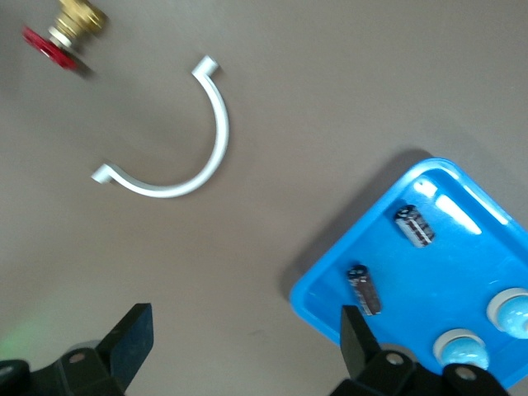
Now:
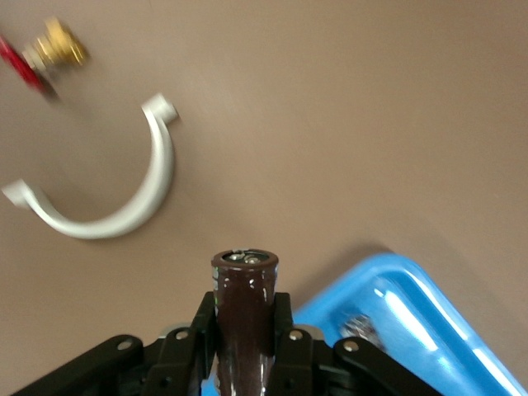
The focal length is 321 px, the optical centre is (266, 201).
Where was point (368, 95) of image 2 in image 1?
[398, 10]
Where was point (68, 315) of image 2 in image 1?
[175, 255]
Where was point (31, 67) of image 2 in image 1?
[57, 44]
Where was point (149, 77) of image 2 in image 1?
[178, 30]
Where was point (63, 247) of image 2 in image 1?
[151, 205]
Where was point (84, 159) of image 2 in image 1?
[141, 127]
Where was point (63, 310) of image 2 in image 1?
[169, 252]
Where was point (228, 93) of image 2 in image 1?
[263, 33]
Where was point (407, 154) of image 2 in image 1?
[436, 64]
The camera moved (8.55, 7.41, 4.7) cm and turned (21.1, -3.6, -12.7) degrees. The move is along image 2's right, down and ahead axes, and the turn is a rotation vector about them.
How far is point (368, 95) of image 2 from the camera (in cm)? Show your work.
Same point in image 1: (398, 10)
Lens distortion: small
Without the rotation = (398, 10) rotated by (-21.1, 3.6, 12.7) degrees = (428, 174)
Parallax in y = 174 - 95 = 79 px
Pixels from centre = 174 - 201 = -27 px
Depth = (focal length * move down - pixels from centre * move ahead) / parallax = (321 * 7.41 - (-27) * 4.7) / 79 = (2378.61 - (-126.9)) / 79 = 2505.51 / 79 = 31.7 cm
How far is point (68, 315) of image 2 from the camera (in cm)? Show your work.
Same point in image 1: (175, 255)
Lens distortion: small
Without the rotation = (175, 255) rotated by (-21.1, 3.6, 12.7) degrees = (161, 364)
Parallax in x = 161 - 68 = 93 px
Pixels from centre = 161 - 266 = -105 px
Depth = (focal length * move right - pixels from centre * move ahead) / parallax = (321 * 8.55 - (-105) * 4.7) / 93 = (2744.55 - (-493.5)) / 93 = 3238.05 / 93 = 34.8 cm
